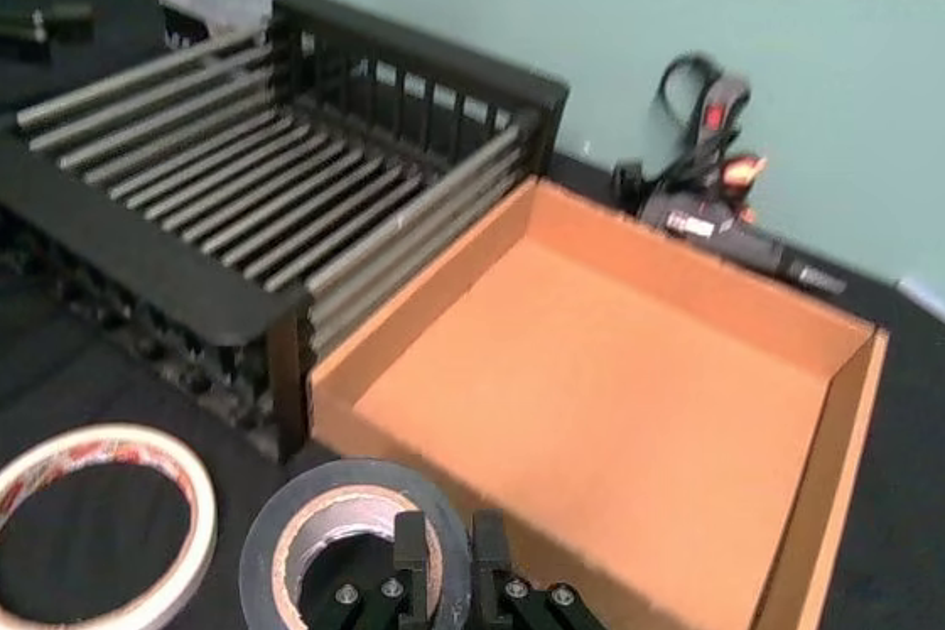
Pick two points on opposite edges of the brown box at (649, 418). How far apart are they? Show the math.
True size ~ 20.3 cm
Edges: (429, 267), (836, 547)
Apparent size = sqrt((836 - 429)**2 + (547 - 267)**2) = 494 px
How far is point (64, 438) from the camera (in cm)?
27.6
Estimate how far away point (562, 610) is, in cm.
14.9
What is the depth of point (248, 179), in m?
0.416
